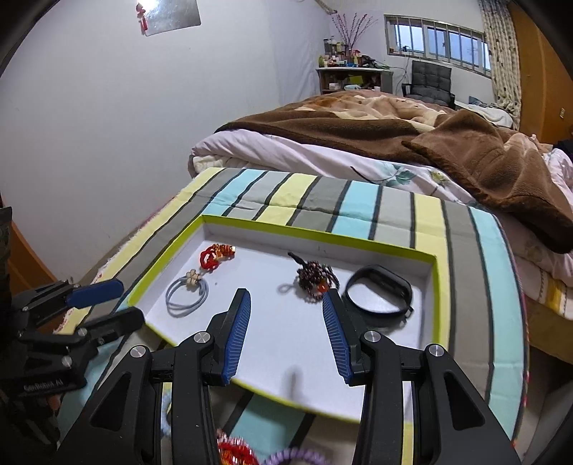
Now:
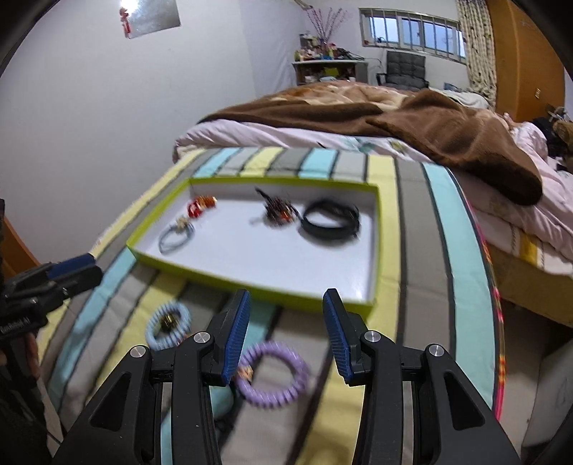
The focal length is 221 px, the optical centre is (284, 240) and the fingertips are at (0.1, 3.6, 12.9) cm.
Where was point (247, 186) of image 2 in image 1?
[274, 236]
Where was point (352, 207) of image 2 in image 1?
[405, 284]
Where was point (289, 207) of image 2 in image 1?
[328, 275]
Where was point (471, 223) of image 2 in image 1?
[519, 298]
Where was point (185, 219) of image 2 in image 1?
[197, 275]
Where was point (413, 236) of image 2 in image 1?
[462, 318]
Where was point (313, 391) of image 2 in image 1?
out of view
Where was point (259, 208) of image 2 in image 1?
[289, 268]
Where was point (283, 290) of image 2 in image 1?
[316, 409]
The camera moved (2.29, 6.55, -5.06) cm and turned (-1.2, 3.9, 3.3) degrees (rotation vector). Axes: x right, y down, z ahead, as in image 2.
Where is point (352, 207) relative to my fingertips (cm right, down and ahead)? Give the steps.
Match in image 1: (405, 284)
Lens distortion: too large to triangulate
Depth ≈ 23.1 cm
Right of the camera ≈ 7.4 cm
Down from the camera ≈ -3.6 cm
From the fingertips = (right, down, depth) - fingertips = (7.4, -3.6, 23.1) - (0.1, 3.6, 12.9) = (7.3, -7.2, 10.2) cm
Is that point where the fingertips would close? no
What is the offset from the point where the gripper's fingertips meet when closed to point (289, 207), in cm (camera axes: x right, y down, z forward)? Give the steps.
Match in image 1: (328, 275)
Lens distortion: small
With the camera's turn undone = (328, 275) rotated by (1.2, -3.9, -3.3) degrees = (314, 268)
Parallax in y = 268 - 207 = 61 px
Pixels from centre = 268 - 240 = 28 px
Depth = (focal length × move down - pixels from centre × move ahead) / parallax = (221 × 6.55 - 28 × (-5.06)) / 61 = (1447.55 - (-141.68)) / 61 = 1589.23 / 61 = 26.1 cm
Right of the camera = (x - centre x) × depth / focal length = (289 - 284) × 26.1 / 221 = 0.6 cm
Down from the camera = (y - centre y) × depth / focal length = (207 - 240) × 26.1 / 221 = -3.9 cm
From the fingertips = (right, down, depth) - fingertips = (0.6, -3.9, 26.1) - (0.1, 3.6, 12.9) = (0.5, -7.5, 13.2) cm
Is that point where the fingertips would close? no
